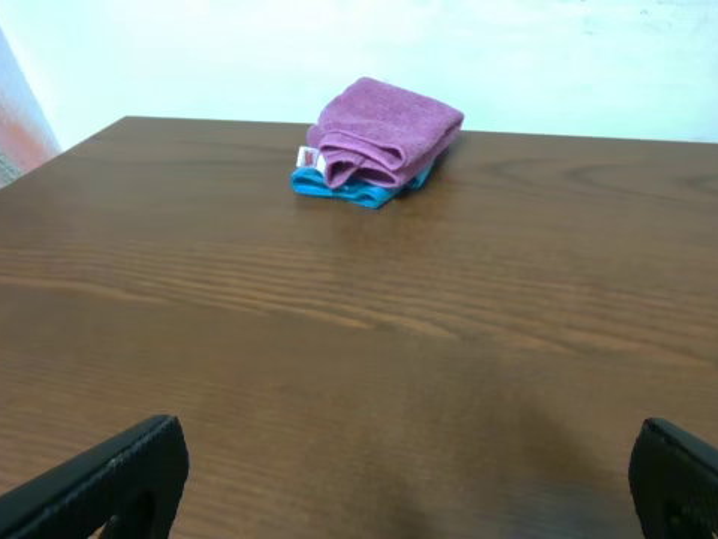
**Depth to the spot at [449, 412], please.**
11.0 inches.

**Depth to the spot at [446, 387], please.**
11.6 inches.

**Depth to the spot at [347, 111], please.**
19.0 inches.

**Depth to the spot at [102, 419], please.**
12.0 inches.

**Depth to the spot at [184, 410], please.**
11.9 inches.

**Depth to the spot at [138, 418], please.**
11.9 inches.

